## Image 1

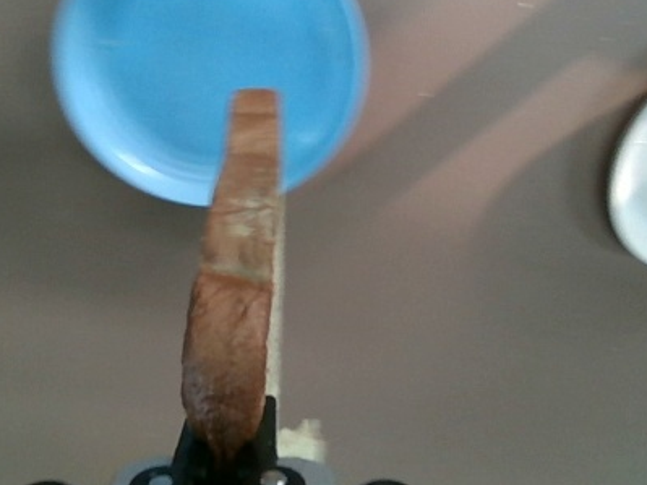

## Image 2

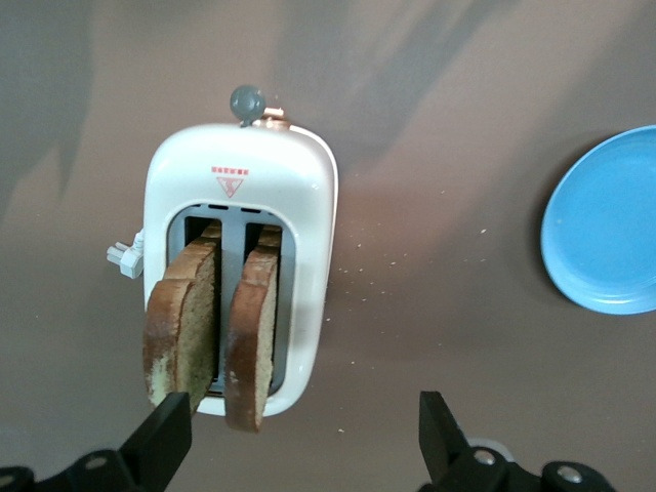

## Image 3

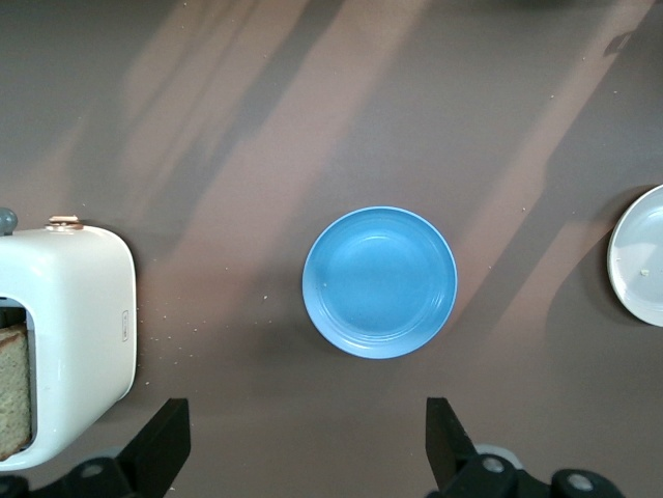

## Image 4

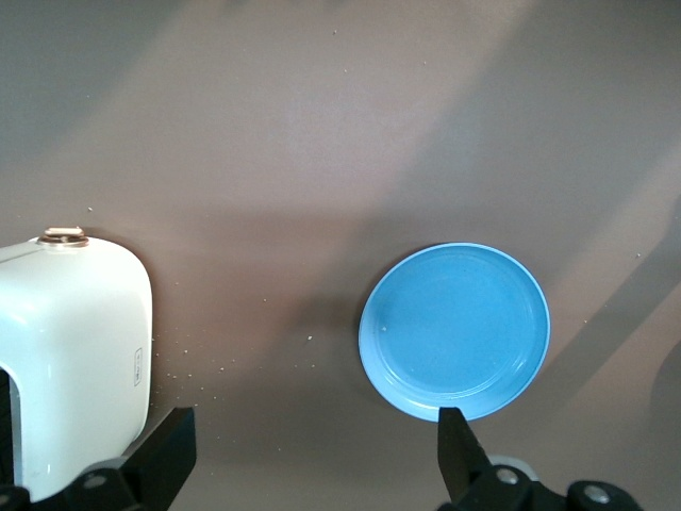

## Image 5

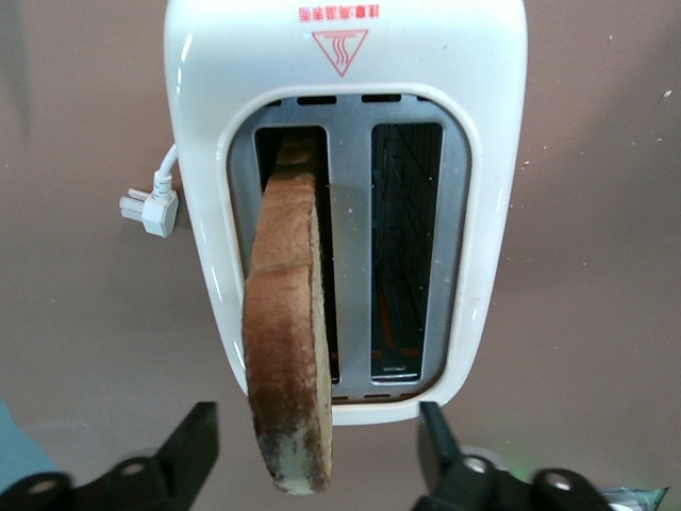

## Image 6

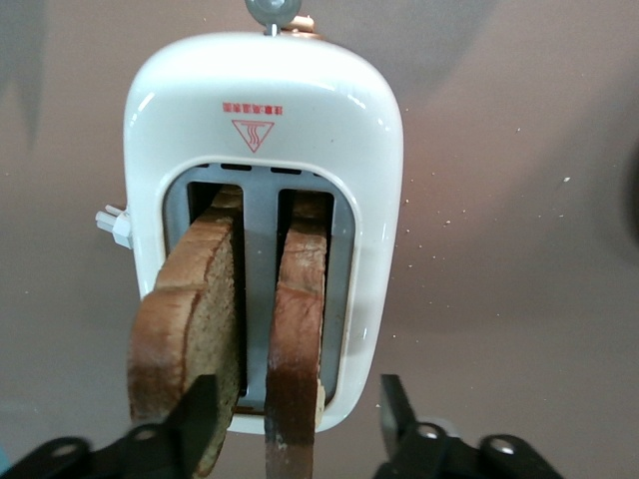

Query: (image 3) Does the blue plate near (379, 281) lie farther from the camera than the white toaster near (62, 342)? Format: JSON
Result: {"estimate": true}
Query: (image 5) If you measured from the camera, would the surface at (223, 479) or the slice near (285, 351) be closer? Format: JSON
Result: {"estimate": "slice near (285, 351)"}
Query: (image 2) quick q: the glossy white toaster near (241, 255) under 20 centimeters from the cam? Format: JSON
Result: {"estimate": false}
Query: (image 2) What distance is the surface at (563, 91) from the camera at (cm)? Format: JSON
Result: {"estimate_cm": 39.0}
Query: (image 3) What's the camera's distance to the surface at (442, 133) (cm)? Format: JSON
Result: {"estimate_cm": 51.9}
